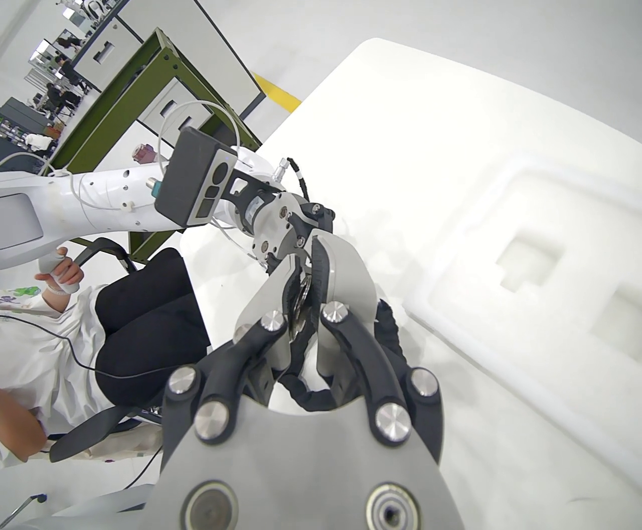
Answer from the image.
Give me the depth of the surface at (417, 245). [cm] Around 29.5 centimeters
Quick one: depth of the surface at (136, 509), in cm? Around 32.3 centimeters
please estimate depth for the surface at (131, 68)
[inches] Around 28.8 inches
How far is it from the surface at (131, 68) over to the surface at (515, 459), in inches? Around 48.3 inches
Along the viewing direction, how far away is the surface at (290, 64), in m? Around 1.696 meters
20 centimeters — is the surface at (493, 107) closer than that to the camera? No
